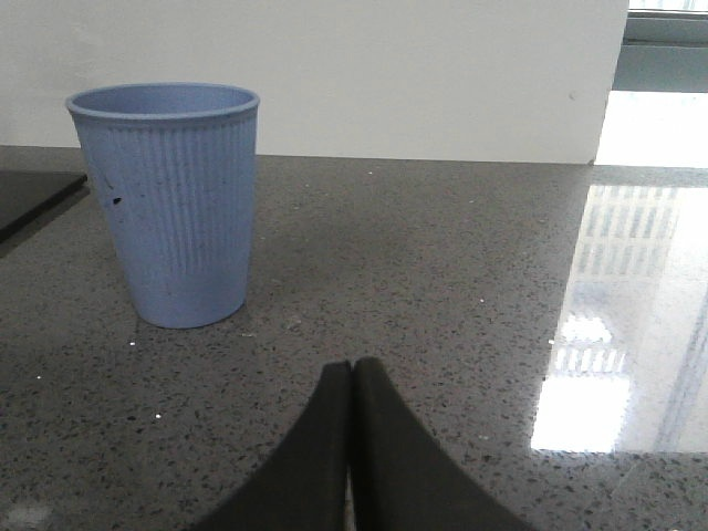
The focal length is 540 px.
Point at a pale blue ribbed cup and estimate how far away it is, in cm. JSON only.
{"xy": [168, 148], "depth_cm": 22.1}
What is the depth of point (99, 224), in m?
0.390
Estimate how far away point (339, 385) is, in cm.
10.0
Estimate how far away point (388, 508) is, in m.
0.065
